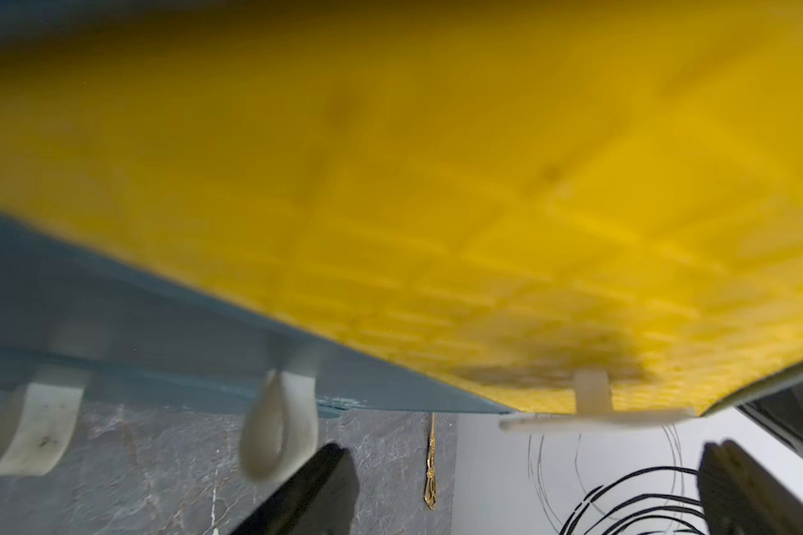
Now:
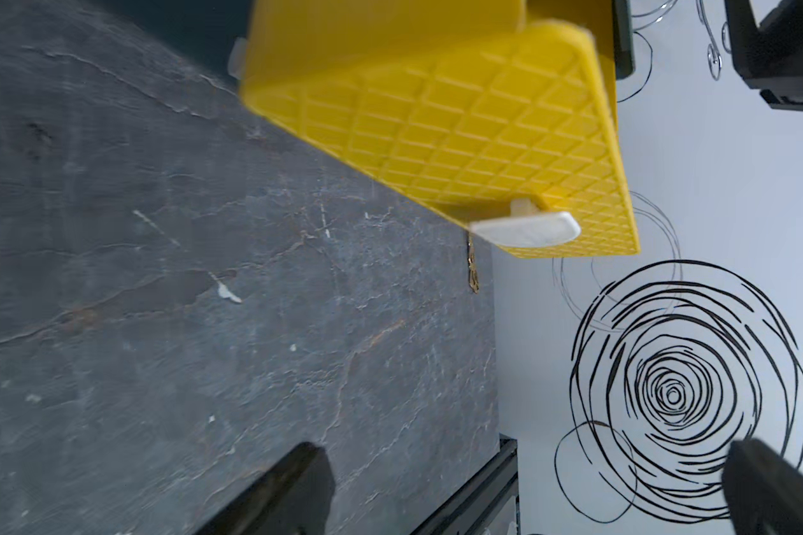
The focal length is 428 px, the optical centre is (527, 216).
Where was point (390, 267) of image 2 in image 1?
out of view
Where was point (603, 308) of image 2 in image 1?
[587, 521]
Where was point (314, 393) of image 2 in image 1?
out of view
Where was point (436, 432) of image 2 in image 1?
out of view
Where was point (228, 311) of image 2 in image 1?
out of view
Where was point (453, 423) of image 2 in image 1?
out of view
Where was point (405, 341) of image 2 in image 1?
out of view
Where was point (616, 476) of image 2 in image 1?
out of view
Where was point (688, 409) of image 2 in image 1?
out of view
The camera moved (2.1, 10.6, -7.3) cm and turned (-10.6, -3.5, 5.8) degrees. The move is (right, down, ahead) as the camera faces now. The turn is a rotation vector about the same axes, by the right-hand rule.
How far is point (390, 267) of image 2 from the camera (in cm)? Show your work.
Same point in image 1: out of view, so can't triangulate
Estimated depth ≈ 38.4 cm
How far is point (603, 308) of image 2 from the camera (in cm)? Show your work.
Same point in image 1: (587, 521)
Lens distortion: small, but non-square pixels can throw off triangulation
Estimated depth ≈ 64.0 cm
